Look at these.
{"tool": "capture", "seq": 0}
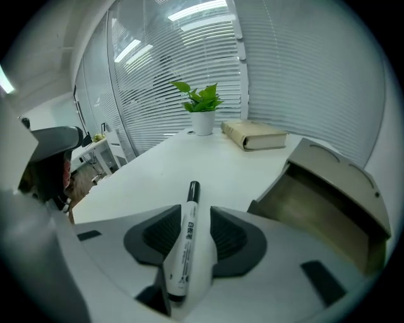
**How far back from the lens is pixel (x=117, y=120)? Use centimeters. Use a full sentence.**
Looking through the camera, pixel (x=117, y=120) is about 76.2 cm away.

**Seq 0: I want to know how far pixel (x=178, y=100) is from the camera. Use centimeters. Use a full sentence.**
From where the picture was taken, pixel (x=178, y=100) is about 48.5 cm away.

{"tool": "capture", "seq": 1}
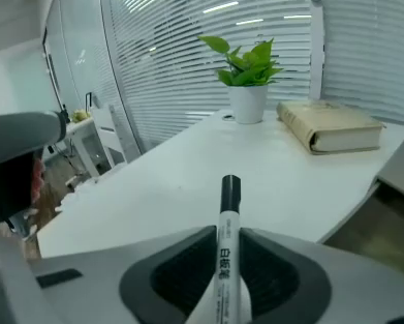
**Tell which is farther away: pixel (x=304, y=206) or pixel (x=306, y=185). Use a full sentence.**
Depth comparison of pixel (x=304, y=206) and pixel (x=306, y=185): the farther is pixel (x=306, y=185).

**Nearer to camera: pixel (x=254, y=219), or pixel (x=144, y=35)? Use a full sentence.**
In the depth comparison of pixel (x=254, y=219) and pixel (x=144, y=35), the closer one is pixel (x=254, y=219).

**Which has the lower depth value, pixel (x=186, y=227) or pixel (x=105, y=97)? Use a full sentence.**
Out of pixel (x=186, y=227) and pixel (x=105, y=97), closest to the camera is pixel (x=186, y=227).

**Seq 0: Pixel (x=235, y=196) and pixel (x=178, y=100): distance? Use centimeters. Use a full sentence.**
The vector from pixel (x=235, y=196) to pixel (x=178, y=100) has a length of 56.5 cm.

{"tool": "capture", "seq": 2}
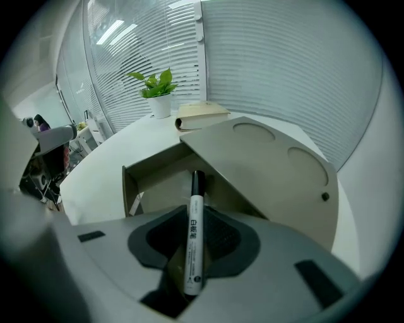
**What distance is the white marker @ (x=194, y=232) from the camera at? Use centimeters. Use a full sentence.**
In camera coordinates, the white marker @ (x=194, y=232) has a depth of 9.3 cm.

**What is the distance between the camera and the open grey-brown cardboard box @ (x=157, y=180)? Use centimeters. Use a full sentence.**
The distance from the camera to the open grey-brown cardboard box @ (x=157, y=180) is 14.7 cm.

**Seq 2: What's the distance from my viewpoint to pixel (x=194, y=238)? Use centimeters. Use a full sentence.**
The depth of pixel (x=194, y=238) is 8.8 cm.

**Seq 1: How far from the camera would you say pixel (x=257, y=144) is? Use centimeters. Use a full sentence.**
The camera sees pixel (x=257, y=144) at a depth of 28.1 cm.

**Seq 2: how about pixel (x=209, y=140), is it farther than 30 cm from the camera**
no

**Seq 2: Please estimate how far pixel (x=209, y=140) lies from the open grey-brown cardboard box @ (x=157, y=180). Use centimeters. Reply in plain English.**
Straight-line distance, pixel (x=209, y=140) to the open grey-brown cardboard box @ (x=157, y=180): 10.5 cm.

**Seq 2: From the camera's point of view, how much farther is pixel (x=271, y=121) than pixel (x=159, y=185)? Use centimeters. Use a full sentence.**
The additional distance from the camera to pixel (x=271, y=121), beyond pixel (x=159, y=185), is 19.5 cm.

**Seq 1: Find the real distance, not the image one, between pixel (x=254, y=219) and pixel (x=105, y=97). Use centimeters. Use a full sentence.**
Pixel (x=254, y=219) and pixel (x=105, y=97) sit about 137.3 cm from each other.

